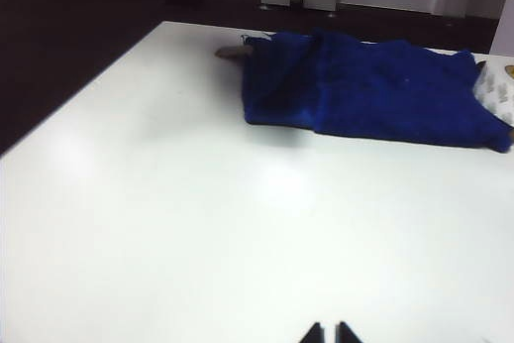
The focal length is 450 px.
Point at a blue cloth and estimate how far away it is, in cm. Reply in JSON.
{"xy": [326, 82], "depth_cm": 37.3}
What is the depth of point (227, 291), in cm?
20.9
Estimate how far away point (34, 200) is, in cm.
24.7
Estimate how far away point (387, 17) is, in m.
2.864
